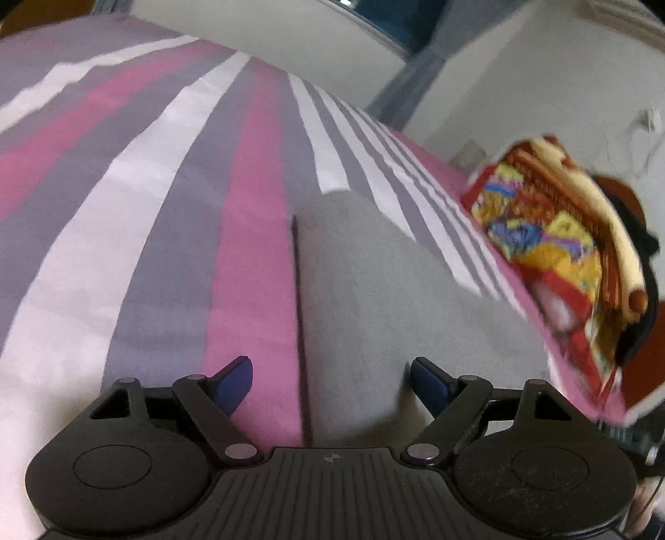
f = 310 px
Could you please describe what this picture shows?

A black two-fingered gripper faces a grey fabric item on a surface covered with striped pink, white and grey cloth, with colourful patterned fabric to the right and a curtained window behind.

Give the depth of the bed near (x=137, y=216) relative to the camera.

About 171 mm.

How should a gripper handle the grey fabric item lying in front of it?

Pinch a fold of the fabric gently and lift it slowly so that it does not snag or slip.

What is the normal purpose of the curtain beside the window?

Blocking light and providing privacy.

